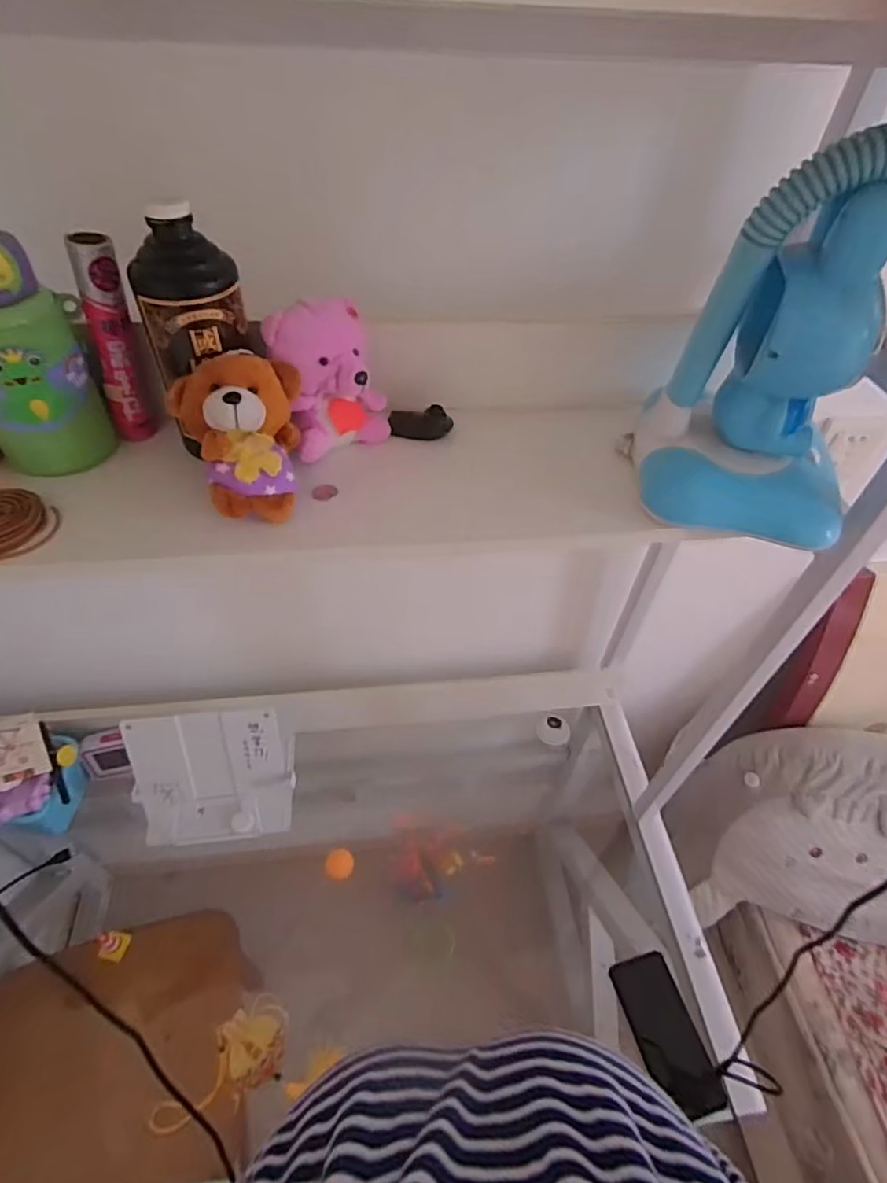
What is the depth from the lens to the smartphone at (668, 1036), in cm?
70.7
